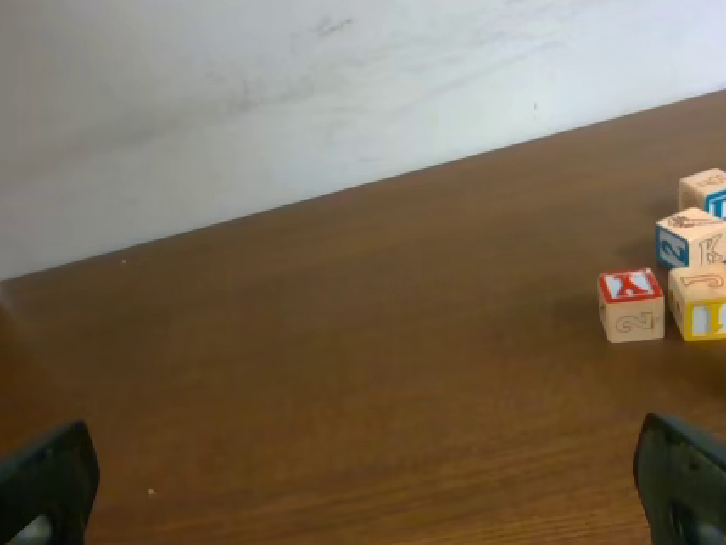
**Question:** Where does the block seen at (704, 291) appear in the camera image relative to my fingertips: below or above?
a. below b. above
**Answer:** b

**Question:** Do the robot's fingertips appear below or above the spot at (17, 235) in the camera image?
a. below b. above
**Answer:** a

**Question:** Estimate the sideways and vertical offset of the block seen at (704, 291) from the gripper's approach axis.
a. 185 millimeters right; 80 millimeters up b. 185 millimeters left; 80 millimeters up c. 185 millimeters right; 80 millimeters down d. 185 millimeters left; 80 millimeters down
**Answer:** c

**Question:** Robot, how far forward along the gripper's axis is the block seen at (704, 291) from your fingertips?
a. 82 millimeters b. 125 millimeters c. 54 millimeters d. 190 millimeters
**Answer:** d

